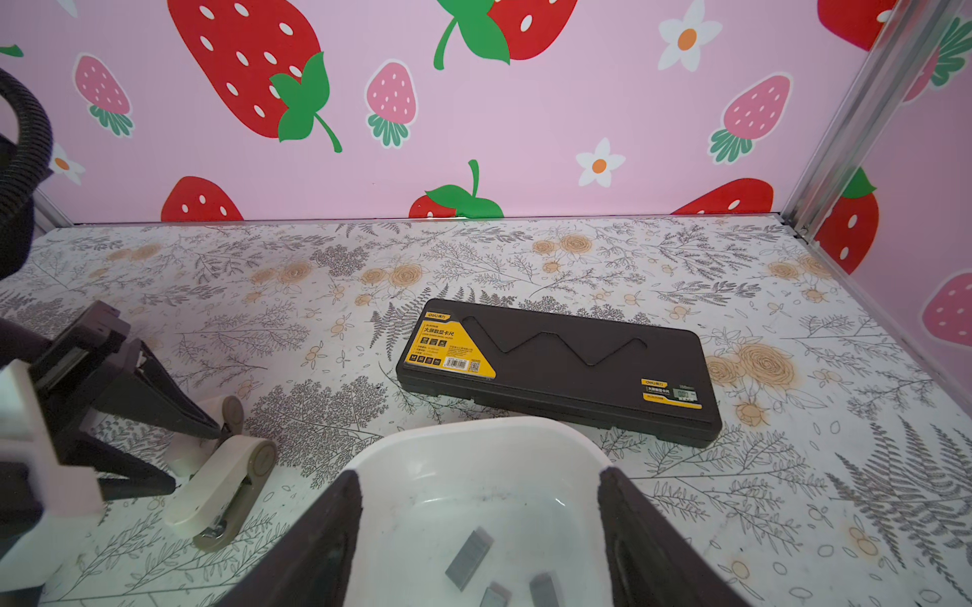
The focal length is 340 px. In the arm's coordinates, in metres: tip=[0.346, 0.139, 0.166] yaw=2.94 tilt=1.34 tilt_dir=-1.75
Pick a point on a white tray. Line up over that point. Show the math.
White tray: pixel (474, 425)
Going straight down, the gripper lands: below the picture
Gap right in the picture ≈ -0.008 m
Gap up in the picture ≈ 0.069 m
Picture right, in the arm's axes = (cos(yaw), sin(yaw)) = (cos(2.94), sin(2.94)) = (-0.980, 0.200)
Picture up, in the arm's axes = (-sin(yaw), cos(yaw)) = (-0.200, -0.980)
Move = gap right × picture right + gap up × picture up = -0.008 × (-0.980, 0.200) + 0.069 × (-0.200, -0.980) = (-0.006, -0.069) m
Goal = tip + move = (0.346, 0.139) + (-0.006, -0.069) = (0.340, 0.070) m
Distance to move = √((-0.006)² + (-0.069)²) = 0.069 m
Lined up before moving (within 0.02 m)? 0.069 ≥ 0.02, so no
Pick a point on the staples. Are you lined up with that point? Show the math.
Staples: pixel (470, 557)
Going straight down, the gripper lands: below the picture
Gap right in the picture ≈ -0.015 m
Gap up in the picture ≈ 0.022 m
Picture right, in the arm's axes = (cos(yaw), sin(yaw)) = (cos(2.94), sin(2.94)) = (-0.980, 0.200)
Picture up, in the arm's axes = (-sin(yaw), cos(yaw)) = (-0.200, -0.980)
Move = gap right × picture right + gap up × picture up = -0.015 × (-0.980, 0.200) + 0.022 × (-0.200, -0.980) = (0.010, -0.025) m
Goal = tip + move = (0.346, 0.139) + (0.010, -0.025) = (0.356, 0.114) m
Distance to move = √(0.010² + (-0.025)²) = 0.027 m
Lined up (within 0.02 m)? 0.027 ≥ 0.02, so no
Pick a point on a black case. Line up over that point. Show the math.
Black case: pixel (568, 368)
Going straight down, the gripper lands: below the picture
Gap right in the picture ≈ 0.066 m
Gap up in the picture ≈ 0.134 m
Picture right, in the arm's axes = (cos(yaw), sin(yaw)) = (cos(2.94), sin(2.94)) = (-0.980, 0.200)
Picture up, in the arm's axes = (-sin(yaw), cos(yaw)) = (-0.200, -0.980)
Move = gap right × picture right + gap up × picture up = 0.066 × (-0.980, 0.200) + 0.134 × (-0.200, -0.980) = (-0.091, -0.118) m
Goal = tip + move = (0.346, 0.139) + (-0.091, -0.118) = (0.255, 0.021) m
Distance to move = √((-0.091)² + (-0.118)²) = 0.149 m
Lined up before moving (within 0.02 m)? 0.149 ≥ 0.02, so no
